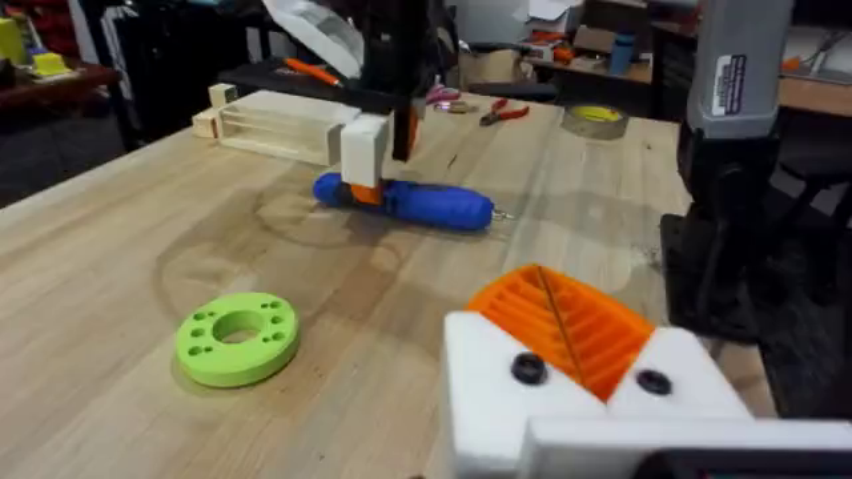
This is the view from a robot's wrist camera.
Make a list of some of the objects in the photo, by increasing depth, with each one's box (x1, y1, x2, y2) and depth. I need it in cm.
lime green plastic ring: [176, 293, 298, 387], 34.5 cm
tape roll: [562, 105, 628, 140], 79.1 cm
red pliers: [481, 98, 530, 126], 84.6 cm
pink pliers: [426, 84, 461, 105], 94.6 cm
yellow plastic block: [33, 53, 71, 77], 133.7 cm
blue cup: [608, 33, 635, 76], 187.4 cm

